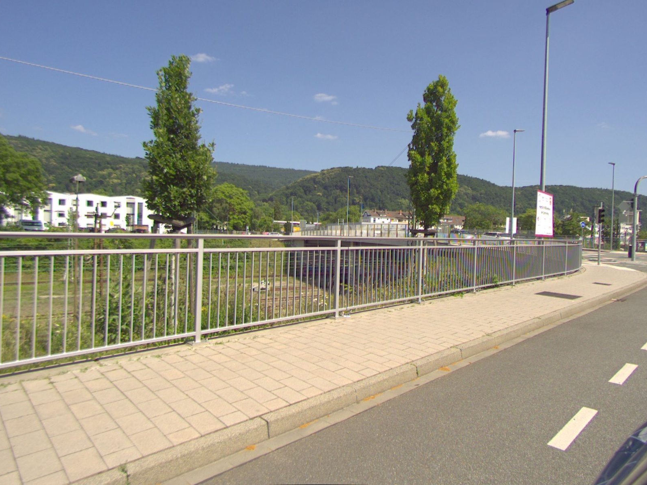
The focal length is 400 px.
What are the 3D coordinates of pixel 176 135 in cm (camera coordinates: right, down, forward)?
(-218, -153, 593)

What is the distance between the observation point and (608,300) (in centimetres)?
1011

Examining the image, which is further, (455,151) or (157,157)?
(455,151)

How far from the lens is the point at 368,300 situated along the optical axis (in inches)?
326

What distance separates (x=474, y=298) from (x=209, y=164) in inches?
243

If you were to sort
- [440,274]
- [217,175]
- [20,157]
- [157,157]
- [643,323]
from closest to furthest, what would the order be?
[157,157] → [217,175] → [643,323] → [440,274] → [20,157]

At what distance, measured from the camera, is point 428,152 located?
10.8 metres

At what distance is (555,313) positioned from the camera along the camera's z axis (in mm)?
7624

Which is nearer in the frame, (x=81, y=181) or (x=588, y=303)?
(x=588, y=303)

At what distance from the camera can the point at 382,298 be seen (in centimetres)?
834

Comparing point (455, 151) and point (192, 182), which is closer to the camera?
point (192, 182)

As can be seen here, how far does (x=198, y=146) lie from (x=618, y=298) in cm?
1104

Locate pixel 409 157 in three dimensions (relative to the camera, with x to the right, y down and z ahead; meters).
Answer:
(2.40, -2.29, 11.16)

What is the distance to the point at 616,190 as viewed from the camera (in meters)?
43.6

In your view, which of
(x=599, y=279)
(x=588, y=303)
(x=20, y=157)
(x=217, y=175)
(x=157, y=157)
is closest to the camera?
(x=157, y=157)

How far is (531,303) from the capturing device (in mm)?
8424

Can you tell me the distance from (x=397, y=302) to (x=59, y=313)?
6.13 metres

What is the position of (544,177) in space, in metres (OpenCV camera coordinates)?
(7.68, -2.20, 14.04)

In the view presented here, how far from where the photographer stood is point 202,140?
6175 millimetres

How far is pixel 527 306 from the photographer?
8.08 m

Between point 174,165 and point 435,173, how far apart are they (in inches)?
279

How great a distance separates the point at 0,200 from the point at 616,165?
84.6 metres

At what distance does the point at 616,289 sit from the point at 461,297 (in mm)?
5616
